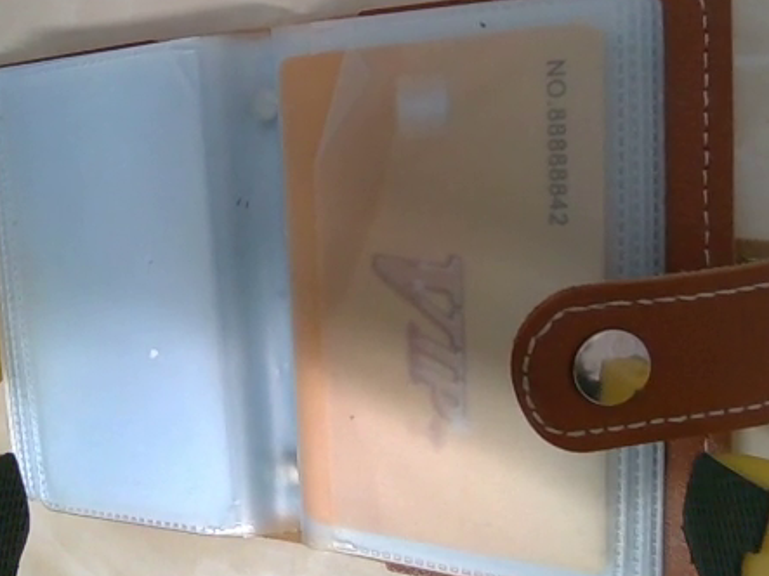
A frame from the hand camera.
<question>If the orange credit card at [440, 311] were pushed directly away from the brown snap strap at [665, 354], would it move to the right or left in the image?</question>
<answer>left</answer>
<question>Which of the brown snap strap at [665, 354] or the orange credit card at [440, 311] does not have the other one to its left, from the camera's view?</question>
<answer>the orange credit card</answer>
